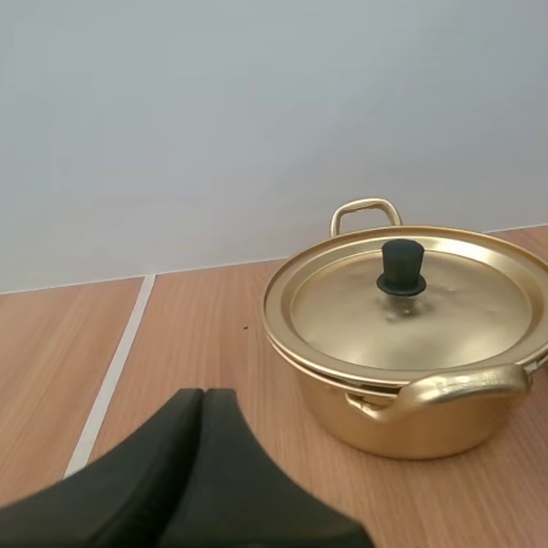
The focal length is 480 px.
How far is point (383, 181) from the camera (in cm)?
45.2
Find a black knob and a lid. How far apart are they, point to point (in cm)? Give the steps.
Black knob: at (400, 278), depth ~ 26.4 cm
Lid: at (389, 306), depth ~ 25.9 cm
Gap across the image ~ 1.7 cm
Depth gap = 26.4 - 25.9 = 0.5 cm
Distance = sqrt(gap across the image**2 + depth gap**2) = sqrt(1.7**2 + 0.5**2) = 1.8 cm
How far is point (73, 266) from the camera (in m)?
0.506
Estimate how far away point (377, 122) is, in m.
0.423
